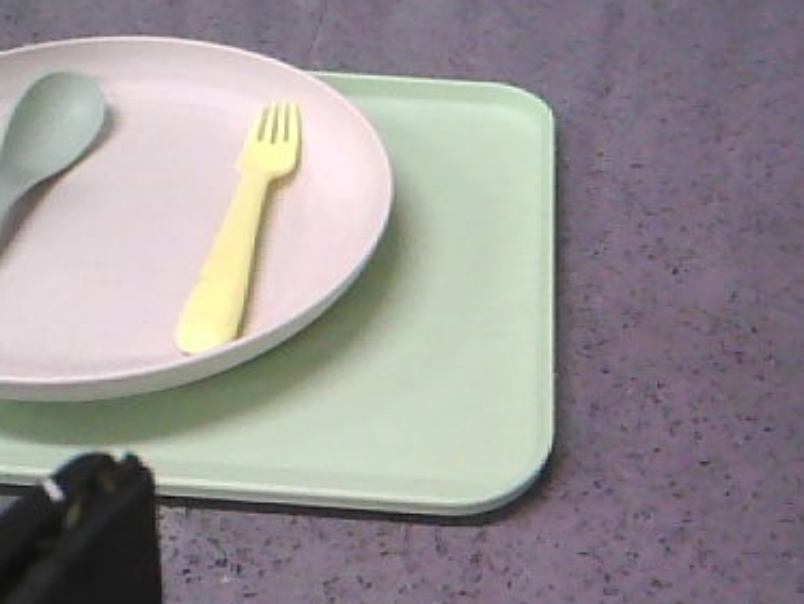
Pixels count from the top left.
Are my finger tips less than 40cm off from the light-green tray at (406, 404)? yes
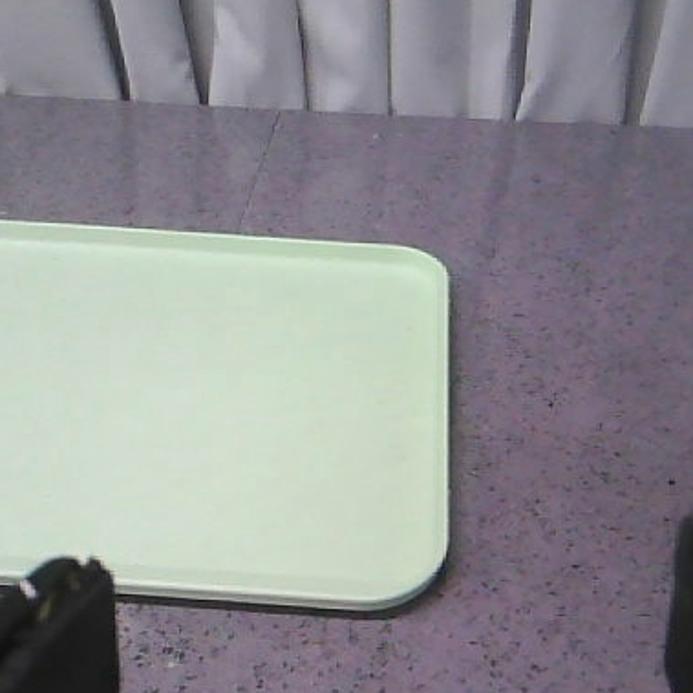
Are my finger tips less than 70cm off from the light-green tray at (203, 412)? yes
